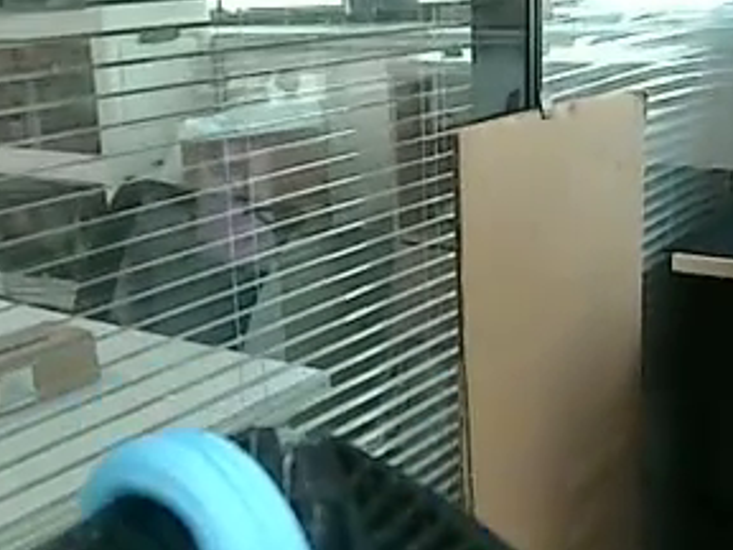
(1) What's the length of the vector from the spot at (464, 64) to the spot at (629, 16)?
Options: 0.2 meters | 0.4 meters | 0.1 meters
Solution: 0.4 meters
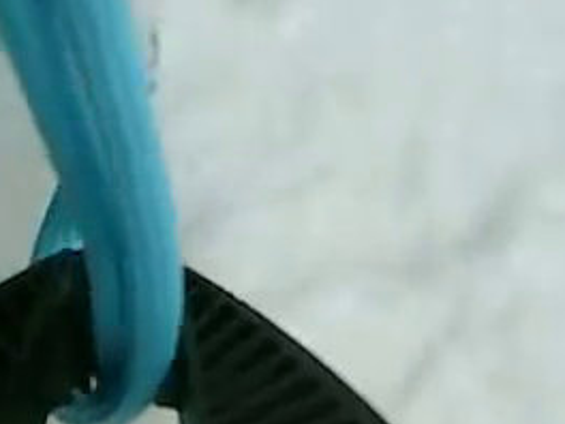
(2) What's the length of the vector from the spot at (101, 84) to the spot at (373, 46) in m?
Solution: 0.1 meters
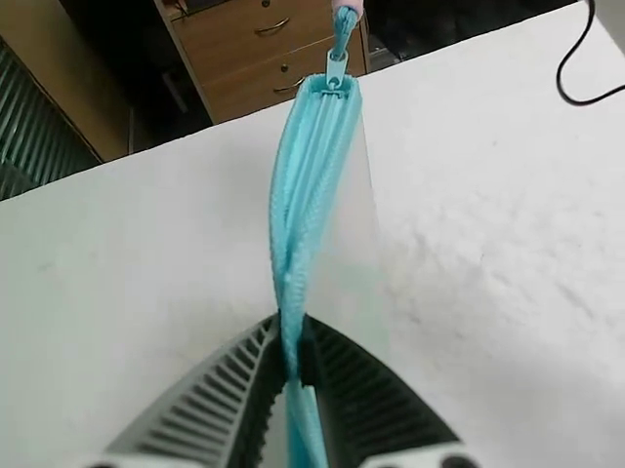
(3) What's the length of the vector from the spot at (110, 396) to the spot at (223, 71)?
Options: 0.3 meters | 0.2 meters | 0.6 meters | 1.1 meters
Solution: 1.1 meters
